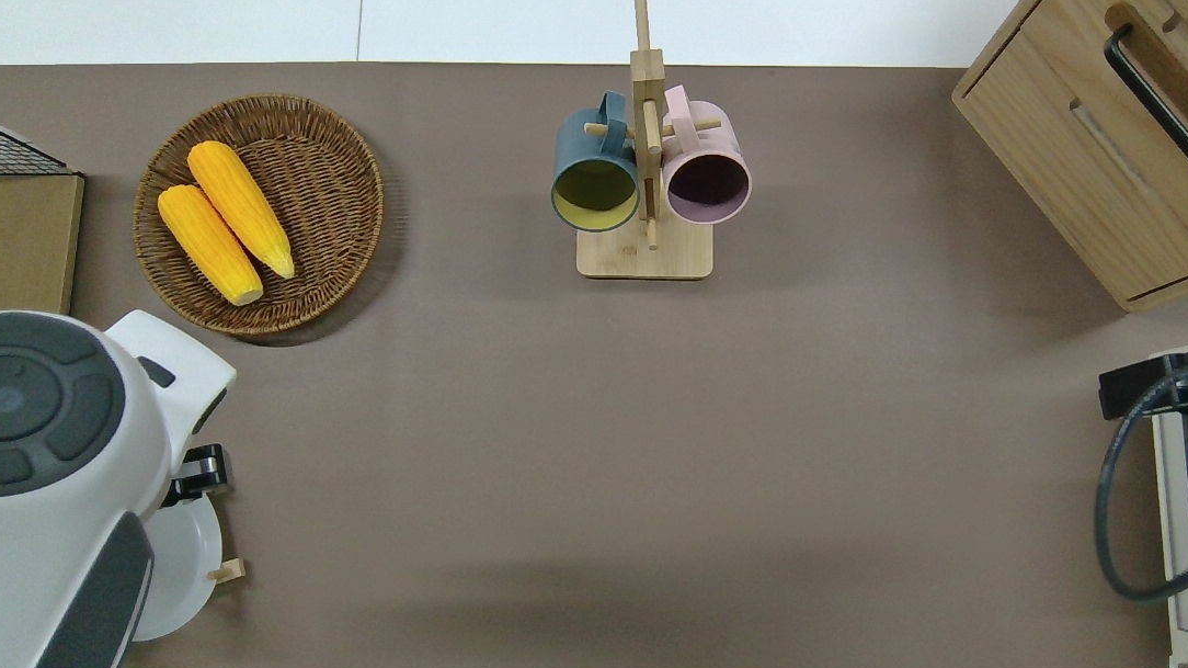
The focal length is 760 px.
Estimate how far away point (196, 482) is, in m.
0.503
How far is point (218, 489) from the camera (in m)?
0.539
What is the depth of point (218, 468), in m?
0.505
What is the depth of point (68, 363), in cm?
27.6
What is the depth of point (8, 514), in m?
0.257
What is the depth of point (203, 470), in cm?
49.5
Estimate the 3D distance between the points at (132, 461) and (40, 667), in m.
0.076
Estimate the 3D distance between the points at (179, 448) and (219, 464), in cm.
12.7
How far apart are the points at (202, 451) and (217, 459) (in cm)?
1.2
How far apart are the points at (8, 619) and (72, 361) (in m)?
0.091
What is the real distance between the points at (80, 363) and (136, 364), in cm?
2.4
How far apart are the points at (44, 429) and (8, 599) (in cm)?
6.0
